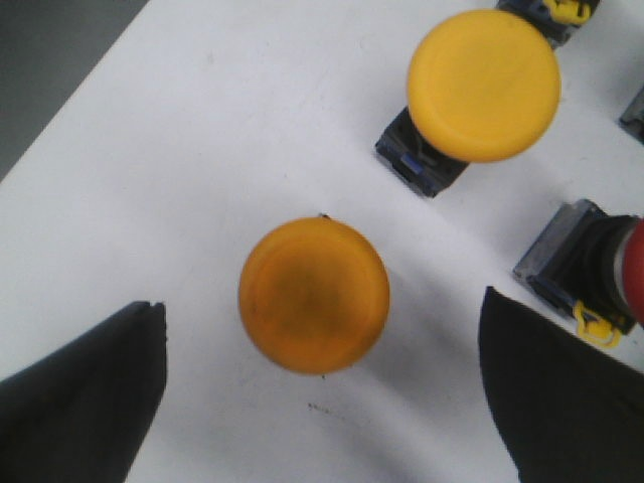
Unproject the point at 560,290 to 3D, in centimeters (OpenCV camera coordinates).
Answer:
(7.8, 2.3, 16.2)

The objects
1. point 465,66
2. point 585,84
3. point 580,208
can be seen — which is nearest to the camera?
point 465,66

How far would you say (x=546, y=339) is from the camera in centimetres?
8.9

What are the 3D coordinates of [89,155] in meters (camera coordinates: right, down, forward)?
(-0.094, -0.026, 0.200)

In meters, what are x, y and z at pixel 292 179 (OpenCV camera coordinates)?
(-0.012, -0.016, 0.197)

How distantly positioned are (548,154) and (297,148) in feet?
0.325

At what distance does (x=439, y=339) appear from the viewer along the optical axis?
192 mm

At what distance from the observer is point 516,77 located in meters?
0.123

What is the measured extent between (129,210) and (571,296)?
0.164 meters

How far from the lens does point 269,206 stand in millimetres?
197

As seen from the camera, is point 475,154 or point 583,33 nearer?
point 475,154

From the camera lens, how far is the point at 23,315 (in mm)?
197

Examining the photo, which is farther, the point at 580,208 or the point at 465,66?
the point at 580,208

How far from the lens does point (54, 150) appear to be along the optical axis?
20.0 cm

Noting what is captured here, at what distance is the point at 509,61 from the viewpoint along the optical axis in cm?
12.3

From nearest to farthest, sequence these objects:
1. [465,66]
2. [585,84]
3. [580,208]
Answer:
[465,66] → [580,208] → [585,84]

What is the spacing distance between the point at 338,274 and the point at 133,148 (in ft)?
0.394

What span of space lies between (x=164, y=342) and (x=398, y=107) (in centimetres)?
13.1

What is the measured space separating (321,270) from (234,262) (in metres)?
0.082

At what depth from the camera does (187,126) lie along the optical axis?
0.655ft

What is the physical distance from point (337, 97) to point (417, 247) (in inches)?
2.67

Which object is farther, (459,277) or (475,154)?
(459,277)

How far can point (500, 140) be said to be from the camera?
0.402 ft
